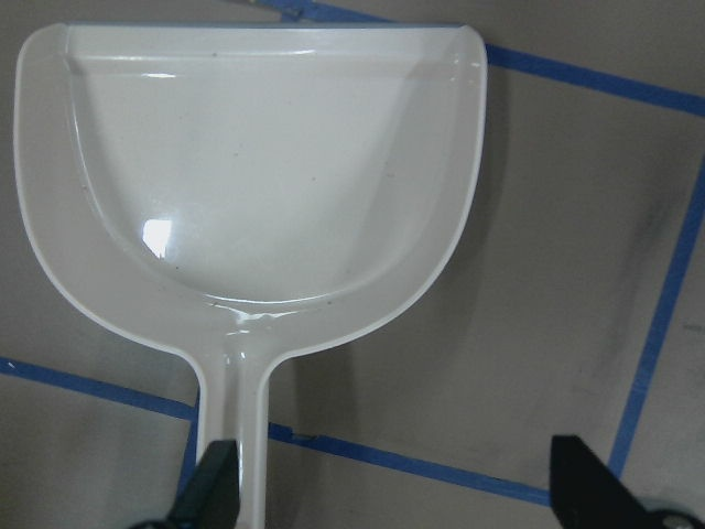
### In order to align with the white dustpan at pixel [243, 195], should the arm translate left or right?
Left

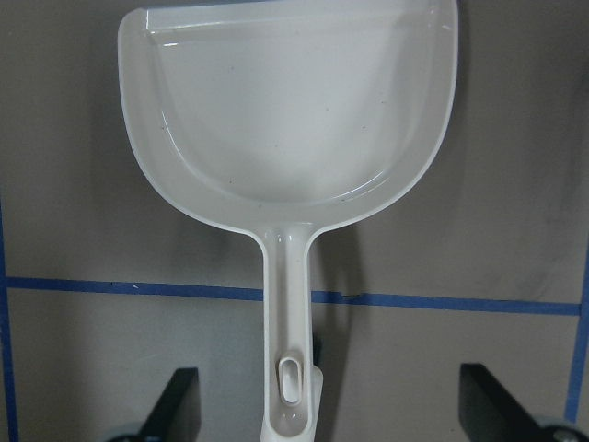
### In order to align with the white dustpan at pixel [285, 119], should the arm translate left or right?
Left

